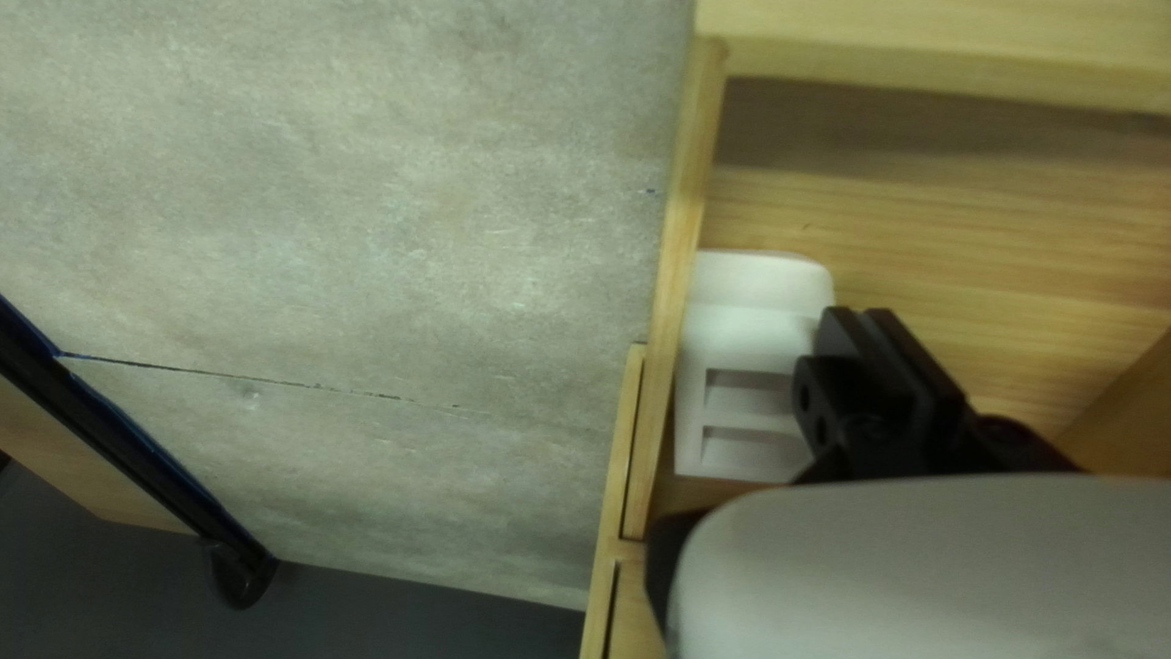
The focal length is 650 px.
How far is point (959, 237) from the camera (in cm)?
17.6
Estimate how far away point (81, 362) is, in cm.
34.0
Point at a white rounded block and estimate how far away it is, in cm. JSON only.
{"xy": [762, 291], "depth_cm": 17.9}
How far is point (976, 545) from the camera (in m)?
0.072
